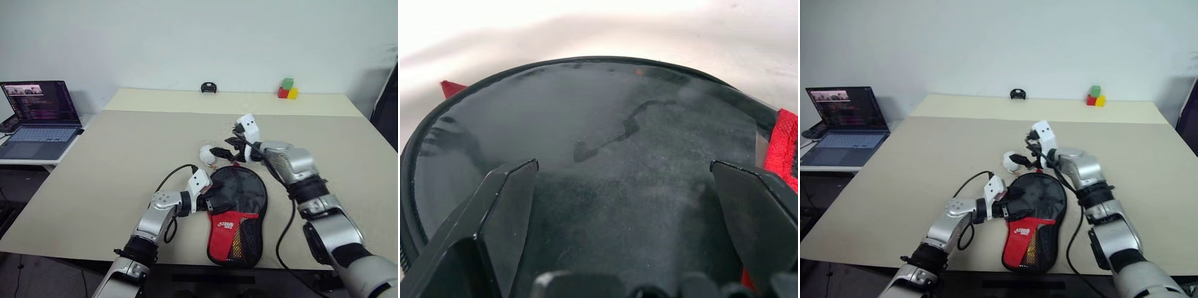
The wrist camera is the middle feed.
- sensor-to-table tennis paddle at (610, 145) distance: 12.9 cm
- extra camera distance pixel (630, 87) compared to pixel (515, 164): 7.3 cm
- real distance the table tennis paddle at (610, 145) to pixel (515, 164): 5.3 cm
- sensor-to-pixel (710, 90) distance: 15.8 cm
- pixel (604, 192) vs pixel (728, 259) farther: pixel (604, 192)
